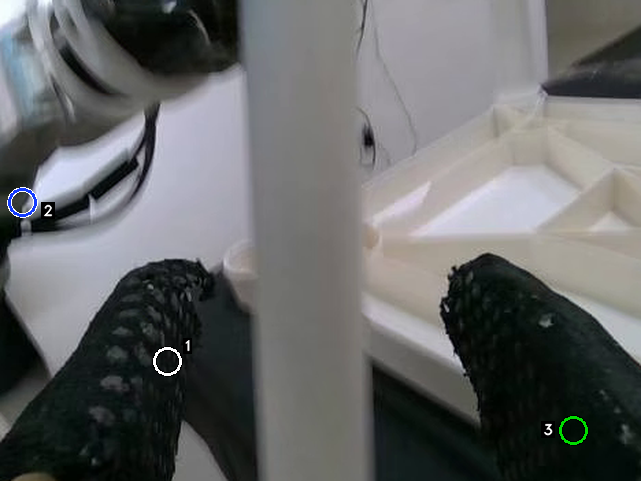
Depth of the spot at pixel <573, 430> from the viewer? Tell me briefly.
Looks like 2.6 in.
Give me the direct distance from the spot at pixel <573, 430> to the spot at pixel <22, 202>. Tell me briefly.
roughly 10.1 in
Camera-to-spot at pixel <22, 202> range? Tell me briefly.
About 10.0 in from the camera.
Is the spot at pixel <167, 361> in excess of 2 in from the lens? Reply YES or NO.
YES
